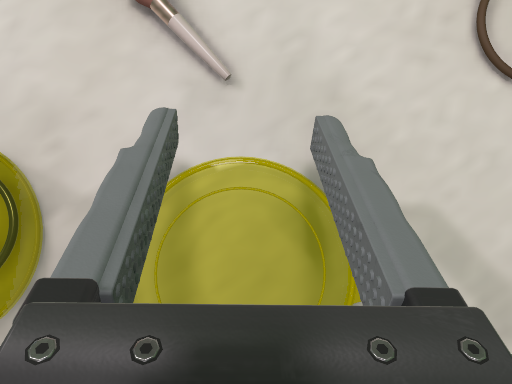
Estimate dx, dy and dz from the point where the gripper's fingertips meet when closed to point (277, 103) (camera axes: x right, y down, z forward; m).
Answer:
(0.017, -0.023, 0.046)

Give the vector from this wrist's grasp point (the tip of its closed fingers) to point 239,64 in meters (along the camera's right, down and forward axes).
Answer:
(-0.005, -0.046, 0.048)

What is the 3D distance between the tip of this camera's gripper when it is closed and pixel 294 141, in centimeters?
5.0

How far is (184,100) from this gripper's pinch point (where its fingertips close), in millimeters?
61

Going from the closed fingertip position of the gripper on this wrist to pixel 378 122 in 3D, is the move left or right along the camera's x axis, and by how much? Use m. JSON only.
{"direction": "right", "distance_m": 0.076}

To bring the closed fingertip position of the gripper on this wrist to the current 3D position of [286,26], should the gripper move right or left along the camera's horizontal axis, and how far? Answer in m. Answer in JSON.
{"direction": "right", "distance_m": 0.023}

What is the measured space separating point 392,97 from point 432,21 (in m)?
0.056

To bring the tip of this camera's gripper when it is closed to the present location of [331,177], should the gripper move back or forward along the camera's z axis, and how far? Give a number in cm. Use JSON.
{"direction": "back", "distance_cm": 3.2}

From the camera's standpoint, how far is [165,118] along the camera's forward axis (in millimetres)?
149

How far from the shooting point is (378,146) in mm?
212

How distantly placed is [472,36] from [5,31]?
27.5cm

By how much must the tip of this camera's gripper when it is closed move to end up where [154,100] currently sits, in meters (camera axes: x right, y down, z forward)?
(-0.053, -0.023, 0.041)

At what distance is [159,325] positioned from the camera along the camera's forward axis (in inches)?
2.34

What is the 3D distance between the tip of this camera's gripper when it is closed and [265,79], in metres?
0.061

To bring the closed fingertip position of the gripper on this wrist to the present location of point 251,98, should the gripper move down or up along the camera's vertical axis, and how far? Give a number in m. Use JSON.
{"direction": "up", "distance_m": 0.025}

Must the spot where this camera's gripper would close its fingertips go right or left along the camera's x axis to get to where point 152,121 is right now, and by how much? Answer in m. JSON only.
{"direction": "left", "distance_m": 0.036}

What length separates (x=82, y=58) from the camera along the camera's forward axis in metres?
0.207

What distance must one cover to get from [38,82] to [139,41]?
60mm

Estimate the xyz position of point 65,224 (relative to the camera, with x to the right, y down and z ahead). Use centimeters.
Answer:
(-10.2, 1.7, 19.6)

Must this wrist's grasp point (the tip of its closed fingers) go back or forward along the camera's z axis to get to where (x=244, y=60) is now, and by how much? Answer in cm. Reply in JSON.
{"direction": "forward", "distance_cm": 4.8}
